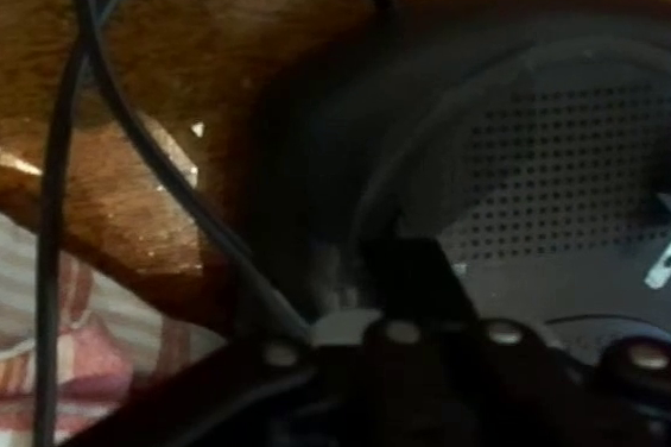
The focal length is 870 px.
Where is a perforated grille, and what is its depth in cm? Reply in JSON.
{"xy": [551, 169], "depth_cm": 18.0}
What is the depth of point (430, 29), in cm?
17.9
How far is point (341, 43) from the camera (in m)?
0.19
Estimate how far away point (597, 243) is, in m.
0.19
